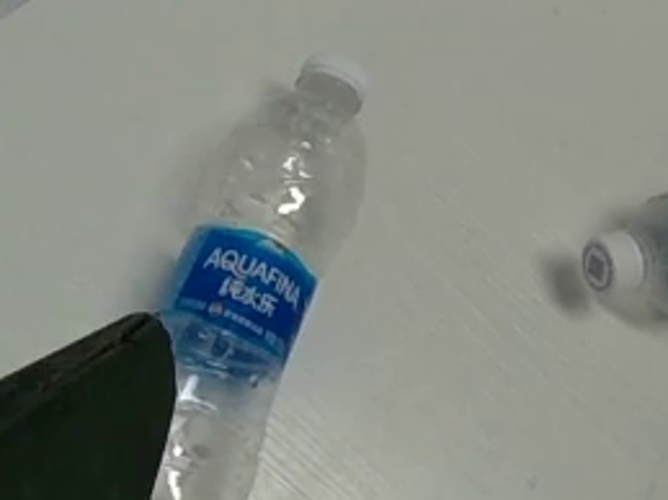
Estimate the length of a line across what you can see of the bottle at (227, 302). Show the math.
Actual span ≈ 5.3 cm
Opposite edges: (170, 280), (298, 329)
Span in pixels = sqrt((298 - 170)^2 + (329 - 280)^2) = 137 px
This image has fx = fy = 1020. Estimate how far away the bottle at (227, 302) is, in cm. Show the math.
Depth = focal length * actual span / span in pixels = 1020 * 5.3 / 137 = 39.5 cm
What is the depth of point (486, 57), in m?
0.558
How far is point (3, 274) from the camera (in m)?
0.412
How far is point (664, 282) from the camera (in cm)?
50.9
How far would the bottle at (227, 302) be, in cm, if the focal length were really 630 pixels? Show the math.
Depth = focal length * actual span / span in pixels = 630 * 5.3 / 137 = 24.4 cm
